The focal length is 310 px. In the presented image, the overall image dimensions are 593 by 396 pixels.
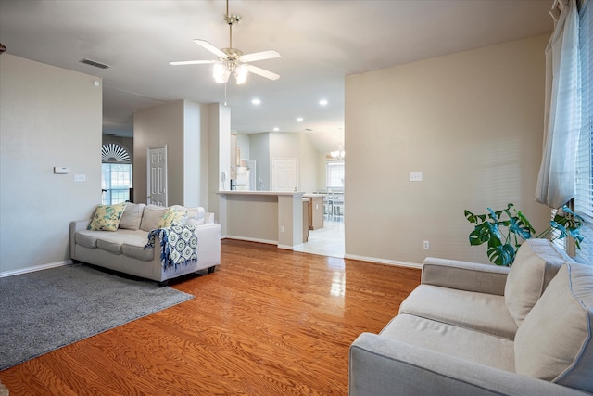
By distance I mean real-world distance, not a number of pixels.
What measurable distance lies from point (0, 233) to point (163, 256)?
2.34m

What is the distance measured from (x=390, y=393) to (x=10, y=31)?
4.83m

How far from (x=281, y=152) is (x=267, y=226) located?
15.2ft

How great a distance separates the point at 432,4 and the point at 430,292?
255cm

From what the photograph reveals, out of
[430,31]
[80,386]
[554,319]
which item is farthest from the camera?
[430,31]

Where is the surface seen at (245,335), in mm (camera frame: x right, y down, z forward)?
(-402, 1073, 2455)

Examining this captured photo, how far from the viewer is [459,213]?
406 cm

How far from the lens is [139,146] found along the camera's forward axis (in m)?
7.12

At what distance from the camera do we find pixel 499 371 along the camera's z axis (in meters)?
1.01

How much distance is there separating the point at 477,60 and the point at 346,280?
3.16 m

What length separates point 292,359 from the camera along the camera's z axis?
213 centimetres

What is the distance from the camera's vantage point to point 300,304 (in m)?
3.07

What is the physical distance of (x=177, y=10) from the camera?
2.98m

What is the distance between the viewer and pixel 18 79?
4.08 m

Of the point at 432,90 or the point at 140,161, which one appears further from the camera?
the point at 140,161

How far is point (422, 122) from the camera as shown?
428 centimetres

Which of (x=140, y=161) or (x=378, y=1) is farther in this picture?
(x=140, y=161)

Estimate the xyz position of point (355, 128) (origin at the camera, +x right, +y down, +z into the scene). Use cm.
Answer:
(90, -106, 478)

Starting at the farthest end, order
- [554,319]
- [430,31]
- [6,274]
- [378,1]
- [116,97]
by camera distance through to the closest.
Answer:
1. [116,97]
2. [6,274]
3. [430,31]
4. [378,1]
5. [554,319]

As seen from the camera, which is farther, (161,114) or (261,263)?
(161,114)

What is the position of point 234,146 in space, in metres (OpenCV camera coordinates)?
(-1.66, -1.38, 8.48)

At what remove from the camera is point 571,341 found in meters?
0.93

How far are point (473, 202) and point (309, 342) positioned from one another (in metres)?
2.87
